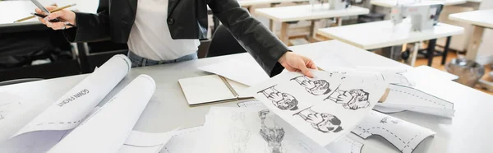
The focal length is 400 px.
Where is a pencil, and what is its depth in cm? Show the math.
Location: (49, 11)
Edge pixels: (14, 22), (76, 4)
Size in pixels = √((76 − 14)² + (22 − 4)²) = 65 px
Real size ≈ 16.0 cm
Distance from the camera = focal length × real size / size in pixels = 400 × 16.0 / 65 = 98.5 cm
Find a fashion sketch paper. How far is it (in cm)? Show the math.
Location: (321, 101)
Edge pixels: (255, 98), (382, 95)
Size in pixels = √((382 − 255)² + (98 − 95)²) = 127 px
Real size ≈ 27.2 cm
Distance from the camera = focal length × real size / size in pixels = 400 × 27.2 / 127 = 85.7 cm
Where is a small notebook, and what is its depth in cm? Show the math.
Location: (211, 90)
Edge pixels: (181, 88), (252, 96)
Size in pixels = √((252 − 181)² + (96 − 88)²) = 71 px
Real size ≈ 19.3 cm
Distance from the camera = focal length × real size / size in pixels = 400 × 19.3 / 71 = 108.7 cm
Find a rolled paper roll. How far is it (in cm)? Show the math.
Location: (80, 98)
Edge pixels: (11, 136), (129, 61)
Size in pixels = √((129 − 11)² + (136 − 61)²) = 140 px
Real size ≈ 32.0 cm
Distance from the camera = focal length × real size / size in pixels = 400 × 32.0 / 140 = 91.4 cm
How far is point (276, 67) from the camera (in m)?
1.065
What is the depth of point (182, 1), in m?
1.176
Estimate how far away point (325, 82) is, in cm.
93.2
